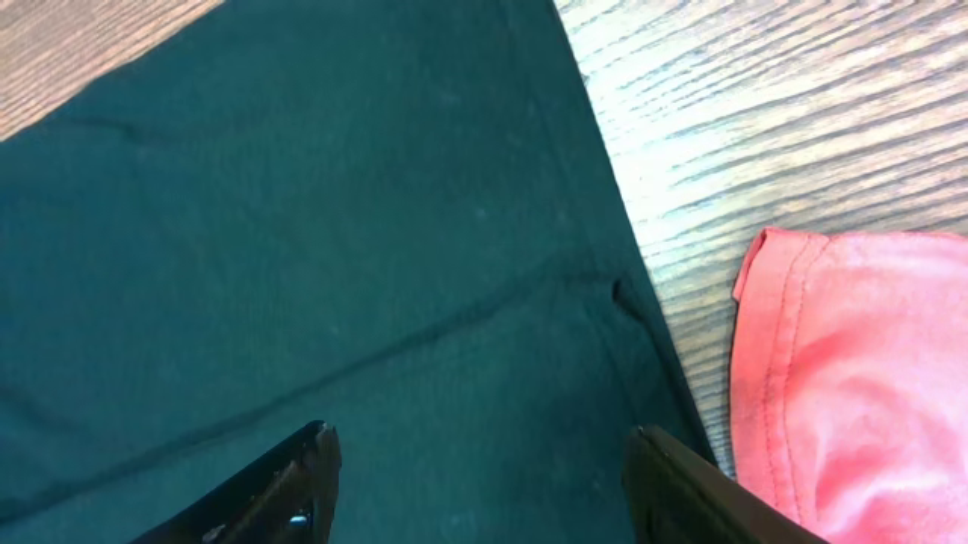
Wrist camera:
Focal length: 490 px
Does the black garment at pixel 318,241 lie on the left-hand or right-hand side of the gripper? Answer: Left, that's it.
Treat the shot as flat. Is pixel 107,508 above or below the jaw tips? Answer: In the shot, pixel 107,508 is below the jaw tips.
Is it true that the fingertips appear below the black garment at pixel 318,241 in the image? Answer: Yes.
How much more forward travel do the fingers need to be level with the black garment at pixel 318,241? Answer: Roughly 6 inches ahead of the tips.
